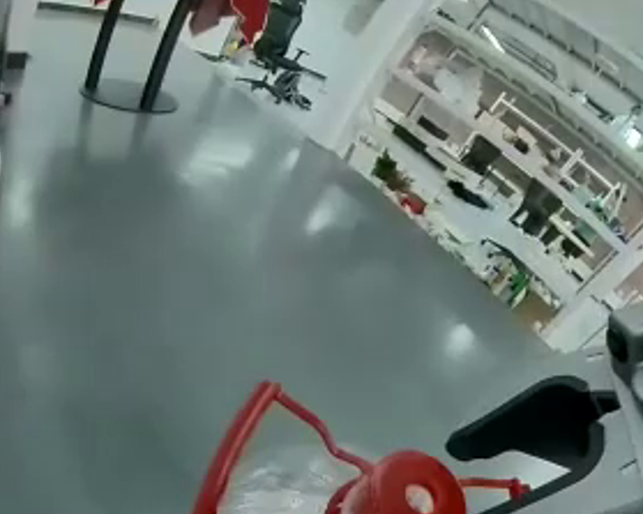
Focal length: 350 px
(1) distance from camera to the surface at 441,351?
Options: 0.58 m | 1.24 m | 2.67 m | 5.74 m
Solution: 1.24 m
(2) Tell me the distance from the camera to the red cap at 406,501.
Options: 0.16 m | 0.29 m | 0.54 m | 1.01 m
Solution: 0.16 m
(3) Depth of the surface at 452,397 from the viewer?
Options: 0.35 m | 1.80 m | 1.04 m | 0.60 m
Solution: 1.04 m
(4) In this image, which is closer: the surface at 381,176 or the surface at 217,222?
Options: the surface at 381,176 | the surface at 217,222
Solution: the surface at 217,222
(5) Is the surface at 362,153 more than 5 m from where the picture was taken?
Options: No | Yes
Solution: No
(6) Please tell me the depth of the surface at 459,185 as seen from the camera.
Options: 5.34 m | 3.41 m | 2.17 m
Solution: 2.17 m
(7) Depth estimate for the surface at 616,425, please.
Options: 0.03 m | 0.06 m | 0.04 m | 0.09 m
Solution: 0.09 m
